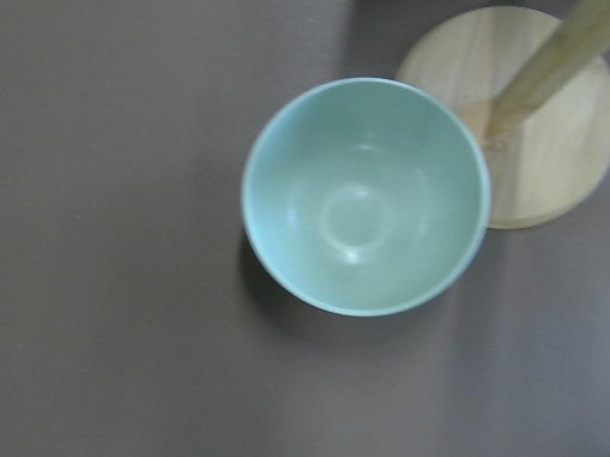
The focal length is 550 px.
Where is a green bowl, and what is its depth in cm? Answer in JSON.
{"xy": [366, 184], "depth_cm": 35.0}
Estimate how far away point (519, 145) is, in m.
0.363
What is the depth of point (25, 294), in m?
0.350
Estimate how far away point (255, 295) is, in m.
0.353
